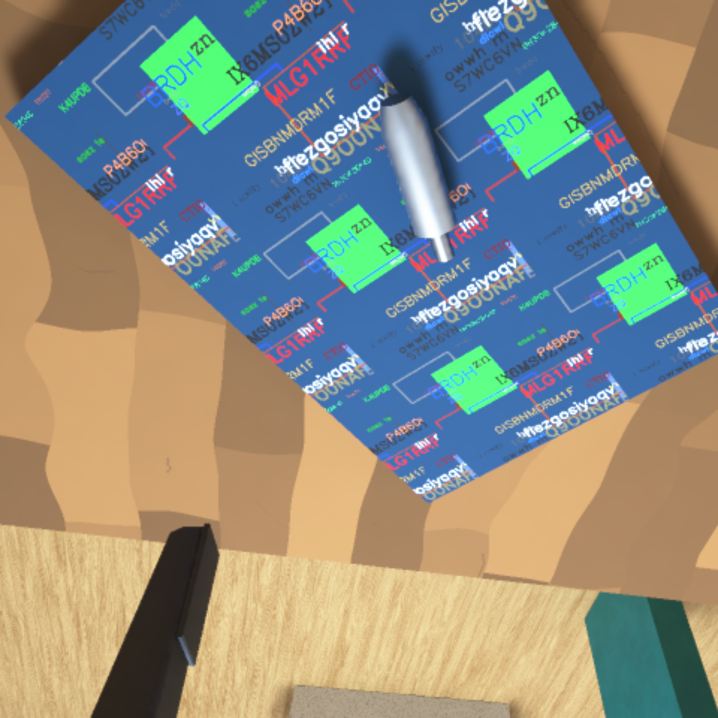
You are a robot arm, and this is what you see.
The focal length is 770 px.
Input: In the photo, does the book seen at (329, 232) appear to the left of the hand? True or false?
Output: true
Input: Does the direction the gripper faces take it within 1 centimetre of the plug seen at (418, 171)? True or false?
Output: false
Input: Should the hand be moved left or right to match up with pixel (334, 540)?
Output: Left!
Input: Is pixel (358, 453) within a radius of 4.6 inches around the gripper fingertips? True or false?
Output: false
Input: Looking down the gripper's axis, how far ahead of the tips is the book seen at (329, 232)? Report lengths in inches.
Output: 4.3 inches ahead.
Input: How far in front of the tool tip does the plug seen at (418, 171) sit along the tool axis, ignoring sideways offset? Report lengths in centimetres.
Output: 9.9 centimetres.
